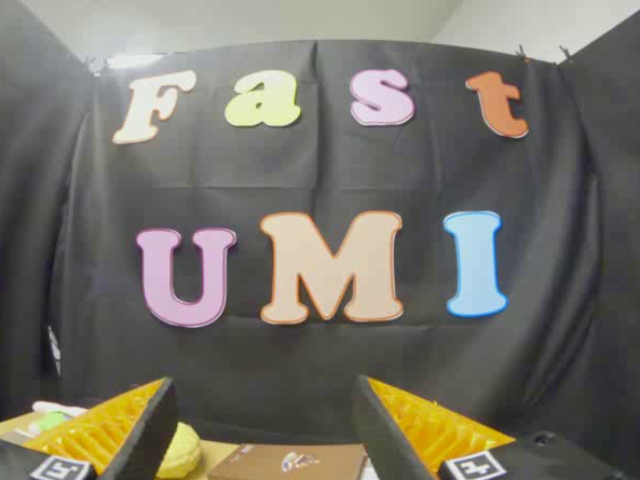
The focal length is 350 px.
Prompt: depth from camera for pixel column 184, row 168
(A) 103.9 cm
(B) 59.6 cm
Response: A

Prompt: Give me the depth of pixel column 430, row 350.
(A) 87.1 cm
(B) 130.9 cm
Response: A

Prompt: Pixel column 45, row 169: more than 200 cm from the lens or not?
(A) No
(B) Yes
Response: A

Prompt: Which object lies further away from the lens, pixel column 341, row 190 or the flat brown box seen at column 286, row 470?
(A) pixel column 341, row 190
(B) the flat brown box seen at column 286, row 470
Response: A

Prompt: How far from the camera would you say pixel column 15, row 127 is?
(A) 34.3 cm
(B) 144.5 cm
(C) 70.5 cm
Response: C

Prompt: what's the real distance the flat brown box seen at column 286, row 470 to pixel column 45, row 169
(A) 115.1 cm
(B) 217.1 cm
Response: A

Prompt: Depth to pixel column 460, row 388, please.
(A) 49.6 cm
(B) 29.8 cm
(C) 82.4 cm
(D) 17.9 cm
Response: C

